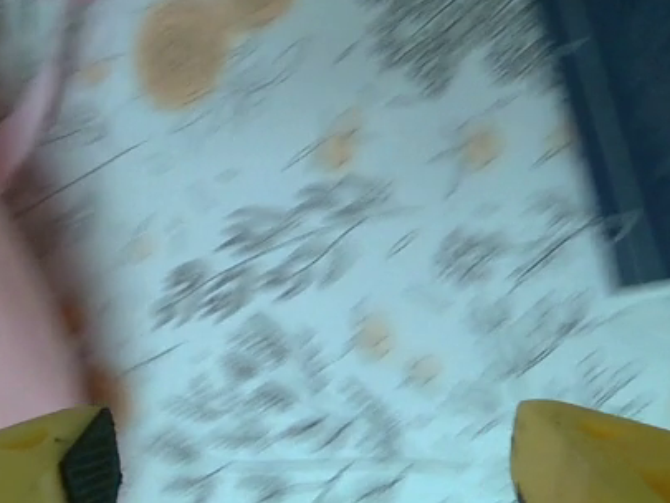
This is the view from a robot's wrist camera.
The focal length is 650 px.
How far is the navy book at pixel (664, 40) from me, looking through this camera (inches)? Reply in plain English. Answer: Roughly 6.6 in.
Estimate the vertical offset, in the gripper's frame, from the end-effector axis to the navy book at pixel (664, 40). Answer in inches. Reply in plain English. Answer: You'd move 1.4 in up.
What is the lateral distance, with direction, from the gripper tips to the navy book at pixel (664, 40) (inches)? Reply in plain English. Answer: Best guess: 3.7 in to the right.
